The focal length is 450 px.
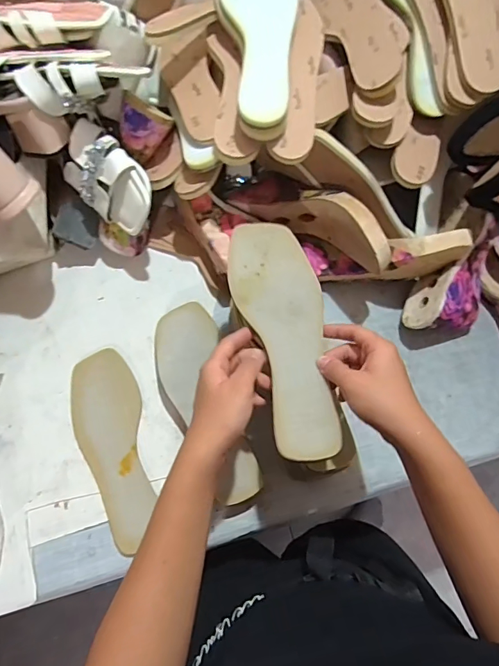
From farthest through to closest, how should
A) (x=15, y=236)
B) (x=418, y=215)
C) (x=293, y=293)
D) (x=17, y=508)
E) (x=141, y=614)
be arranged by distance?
(x=418, y=215) > (x=15, y=236) > (x=17, y=508) > (x=293, y=293) > (x=141, y=614)

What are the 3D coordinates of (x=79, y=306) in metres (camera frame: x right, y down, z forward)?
(-0.231, -0.034, 0.610)

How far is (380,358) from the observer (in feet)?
1.268

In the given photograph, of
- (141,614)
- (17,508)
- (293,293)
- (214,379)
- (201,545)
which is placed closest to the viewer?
(141,614)

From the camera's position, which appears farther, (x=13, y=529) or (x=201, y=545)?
(x=13, y=529)

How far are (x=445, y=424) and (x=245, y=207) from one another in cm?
38.0

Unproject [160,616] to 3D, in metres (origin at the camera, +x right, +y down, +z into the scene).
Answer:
(-0.065, 0.207, 0.310)

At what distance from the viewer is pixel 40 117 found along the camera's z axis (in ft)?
1.636

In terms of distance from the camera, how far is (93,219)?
1.962ft

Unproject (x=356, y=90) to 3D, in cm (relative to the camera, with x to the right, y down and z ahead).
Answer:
(12.2, -27.2, 53.8)

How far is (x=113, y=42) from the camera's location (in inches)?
20.95

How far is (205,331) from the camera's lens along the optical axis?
1.833ft

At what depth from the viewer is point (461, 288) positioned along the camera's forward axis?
1.914 feet

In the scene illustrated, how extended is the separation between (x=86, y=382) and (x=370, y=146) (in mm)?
455

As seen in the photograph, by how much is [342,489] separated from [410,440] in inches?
7.71

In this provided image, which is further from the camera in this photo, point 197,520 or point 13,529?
point 13,529

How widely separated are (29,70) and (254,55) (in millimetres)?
232

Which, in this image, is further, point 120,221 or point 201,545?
point 120,221

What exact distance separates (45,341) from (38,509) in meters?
0.210

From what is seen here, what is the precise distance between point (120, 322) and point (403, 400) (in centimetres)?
38.3

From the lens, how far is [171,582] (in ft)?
1.052

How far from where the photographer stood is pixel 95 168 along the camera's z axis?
52.8 cm

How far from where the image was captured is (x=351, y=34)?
22.11 inches
